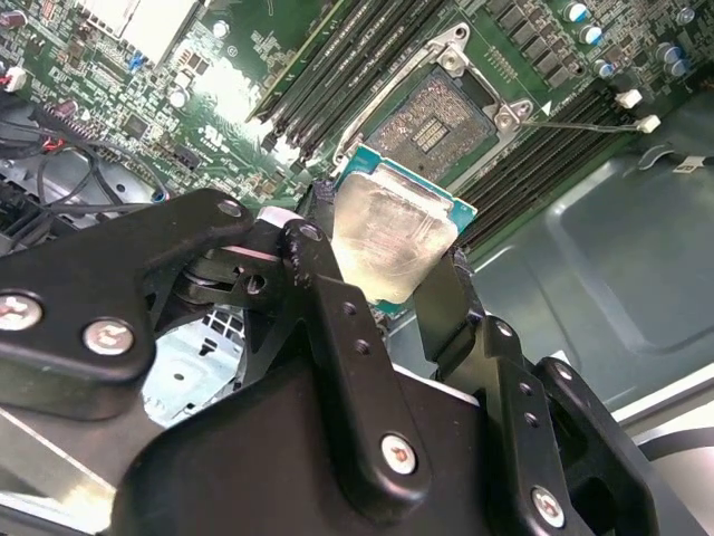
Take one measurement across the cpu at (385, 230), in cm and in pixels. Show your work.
Actual span ≈ 4.1 cm
Edges: (334, 197), (436, 263)
Span in pixels = sqrt((436 - 334)^2 + (263 - 197)^2) = 121 px
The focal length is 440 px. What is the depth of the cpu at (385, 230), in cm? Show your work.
Depth = focal length * actual span / span in pixels = 440 * 4.1 / 121 = 14.9 cm
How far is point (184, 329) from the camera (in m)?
0.24
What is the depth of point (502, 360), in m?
0.10
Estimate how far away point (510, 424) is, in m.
0.08
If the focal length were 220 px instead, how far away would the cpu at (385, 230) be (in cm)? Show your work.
Depth = focal length * actual span / span in pixels = 220 * 4.1 / 121 = 7.5 cm
